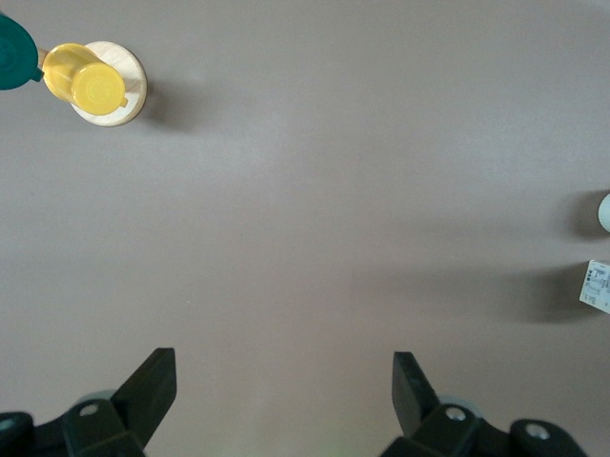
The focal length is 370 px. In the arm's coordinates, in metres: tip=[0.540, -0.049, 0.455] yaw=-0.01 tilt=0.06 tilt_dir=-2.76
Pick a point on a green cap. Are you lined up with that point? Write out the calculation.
Green cap: pixel (20, 69)
Spot straight below the gripper: (317, 239)
Offset right in the image ≈ -0.271 m
Offset up in the image ≈ 0.200 m
Image right, in the arm's axes = (cos(yaw), sin(yaw)) = (cos(-0.01), sin(-0.01)) = (1.000, -0.010)
Image up, in the arm's axes = (-sin(yaw), cos(yaw)) = (0.010, 1.000)
Move = offset right × image right + offset up × image up = -0.271 × (1.000, -0.010) + 0.200 × (0.010, 1.000) = (-0.269, 0.203) m
Goal = tip + move = (0.540, -0.049) + (-0.269, 0.203) = (0.271, 0.154) m
Distance to move = √((-0.269)² + 0.203²) = 0.337 m
Lined up (within 0.02 m)? 0.337 ≥ 0.02, so no
